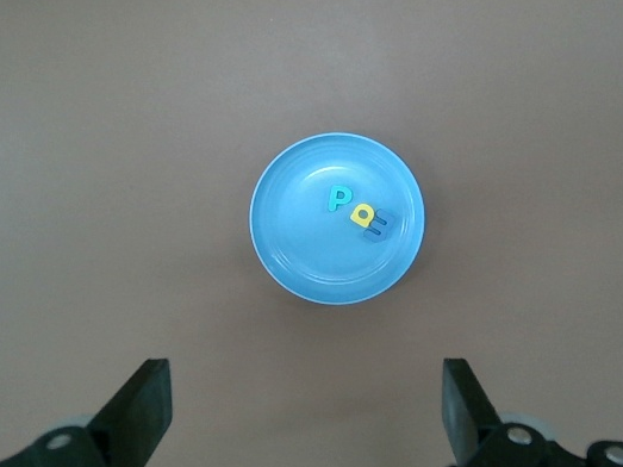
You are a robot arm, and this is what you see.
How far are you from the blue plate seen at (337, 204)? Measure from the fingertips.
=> around 37.5cm
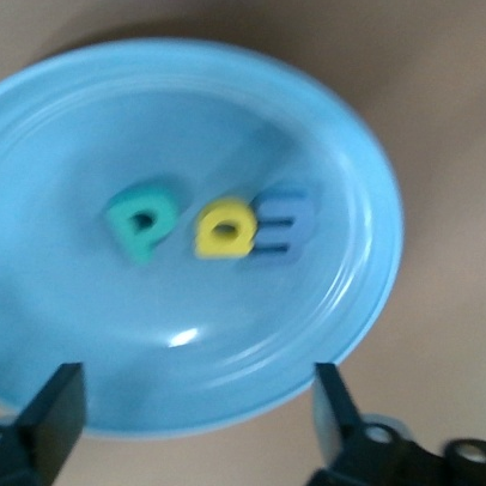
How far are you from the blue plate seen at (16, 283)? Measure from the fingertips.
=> around 9.2cm
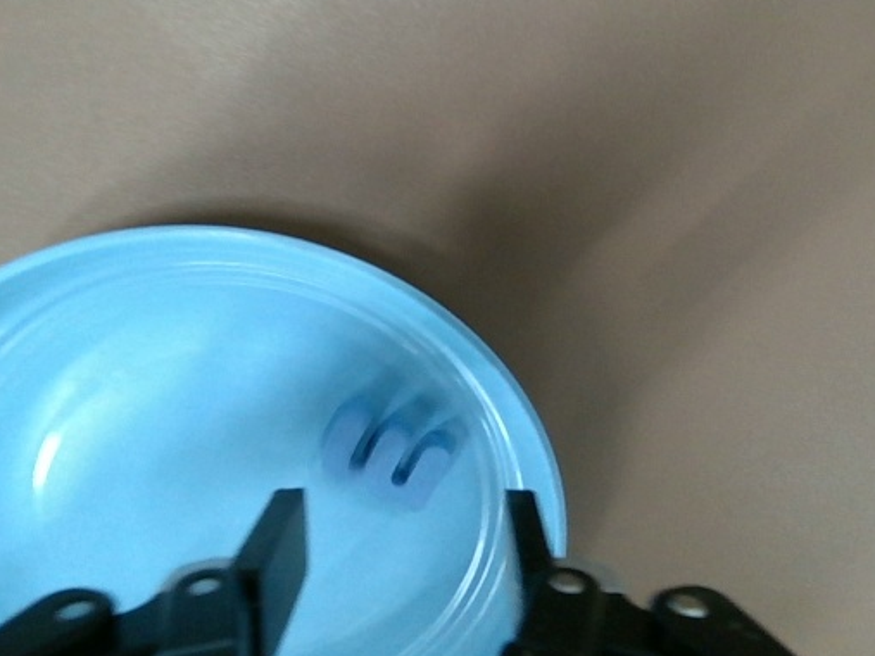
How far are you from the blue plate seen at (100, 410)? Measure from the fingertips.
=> around 9.5cm
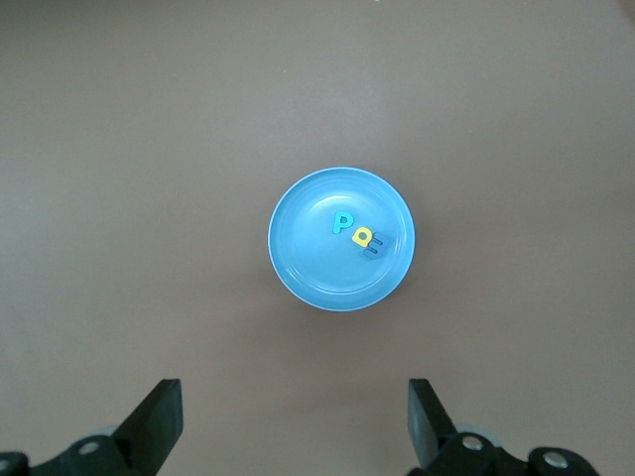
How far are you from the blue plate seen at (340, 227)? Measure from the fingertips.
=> around 37.9cm
